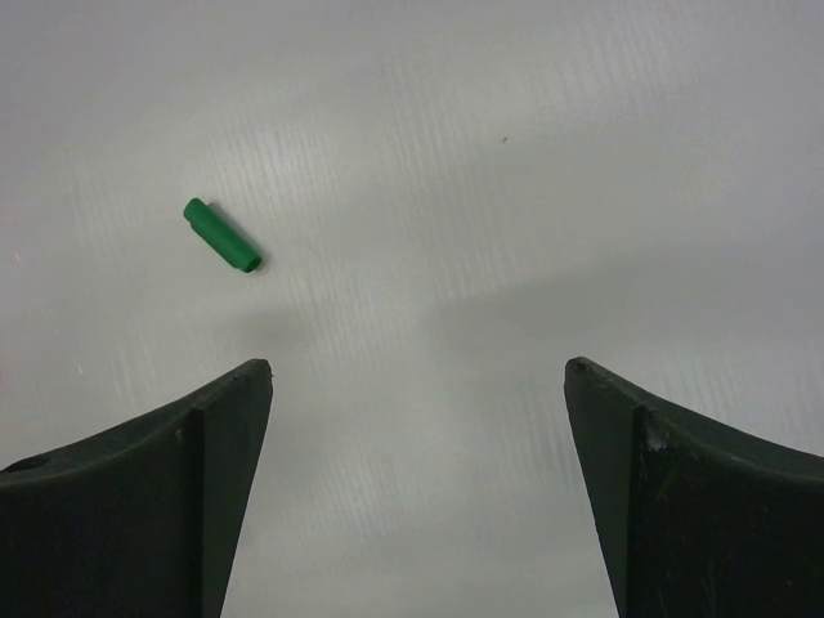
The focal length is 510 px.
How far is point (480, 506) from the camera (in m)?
0.225
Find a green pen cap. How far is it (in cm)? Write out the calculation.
Position in the image: (210, 225)
Opposite edges: (188, 205), (255, 268)
Size in the image = √((255 − 188)² + (268 − 205)²) = 92 px
Real size ≈ 4.3 cm
Depth = focal length × real size ÷ size in the image = 510 × 4.3 ÷ 92 = 23.8 cm
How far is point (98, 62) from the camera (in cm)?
24.8
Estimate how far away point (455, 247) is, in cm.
21.5
